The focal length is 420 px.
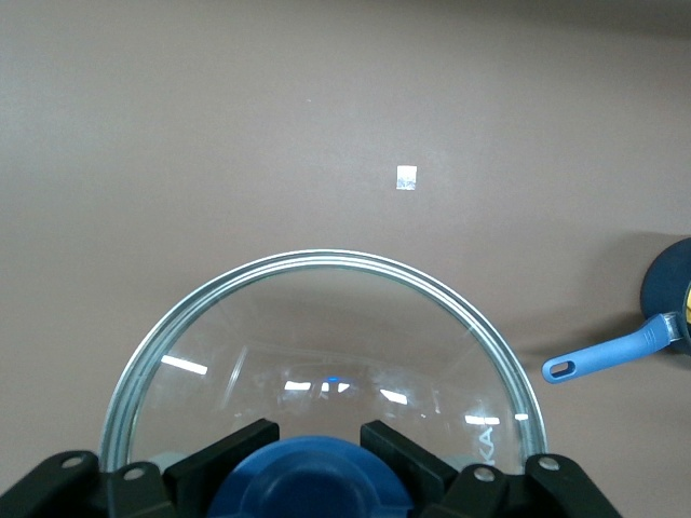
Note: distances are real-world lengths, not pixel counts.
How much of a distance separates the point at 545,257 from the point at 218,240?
1.411 feet

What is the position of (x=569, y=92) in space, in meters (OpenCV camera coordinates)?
(0.279, -0.217, 0.524)

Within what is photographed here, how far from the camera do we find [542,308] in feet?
1.81

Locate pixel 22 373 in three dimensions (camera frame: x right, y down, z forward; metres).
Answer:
(-0.454, 0.153, 0.576)

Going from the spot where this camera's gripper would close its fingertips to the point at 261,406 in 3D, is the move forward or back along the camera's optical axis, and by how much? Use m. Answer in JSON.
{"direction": "forward", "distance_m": 0.287}

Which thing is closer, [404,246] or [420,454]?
[420,454]

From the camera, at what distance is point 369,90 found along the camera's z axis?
1.737 feet

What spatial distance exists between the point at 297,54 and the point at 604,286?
498 millimetres

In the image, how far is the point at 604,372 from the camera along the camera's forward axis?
0.56 meters

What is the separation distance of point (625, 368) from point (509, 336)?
0.539ft

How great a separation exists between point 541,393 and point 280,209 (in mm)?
428

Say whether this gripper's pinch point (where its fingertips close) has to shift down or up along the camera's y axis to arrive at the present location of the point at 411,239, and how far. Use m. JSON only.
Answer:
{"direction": "up", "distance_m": 0.094}

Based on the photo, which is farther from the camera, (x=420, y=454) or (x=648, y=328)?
(x=648, y=328)

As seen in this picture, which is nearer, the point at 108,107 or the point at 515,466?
the point at 515,466

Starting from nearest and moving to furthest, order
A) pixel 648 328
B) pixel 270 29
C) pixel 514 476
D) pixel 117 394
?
1. pixel 514 476
2. pixel 117 394
3. pixel 648 328
4. pixel 270 29

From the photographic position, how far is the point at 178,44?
20.81 inches

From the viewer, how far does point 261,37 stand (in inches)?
20.70

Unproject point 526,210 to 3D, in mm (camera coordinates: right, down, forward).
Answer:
(230, -68, 540)

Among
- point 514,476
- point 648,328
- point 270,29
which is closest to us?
point 514,476

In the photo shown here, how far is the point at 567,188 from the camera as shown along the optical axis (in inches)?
21.10

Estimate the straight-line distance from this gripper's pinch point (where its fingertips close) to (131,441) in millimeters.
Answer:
80

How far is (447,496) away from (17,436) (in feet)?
2.34

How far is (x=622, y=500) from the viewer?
0.57 m

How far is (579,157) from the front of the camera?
1.744 ft

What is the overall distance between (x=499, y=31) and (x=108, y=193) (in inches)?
21.42

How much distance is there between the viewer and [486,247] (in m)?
0.55

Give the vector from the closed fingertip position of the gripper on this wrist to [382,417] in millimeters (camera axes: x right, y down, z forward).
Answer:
(47, 105, 291)
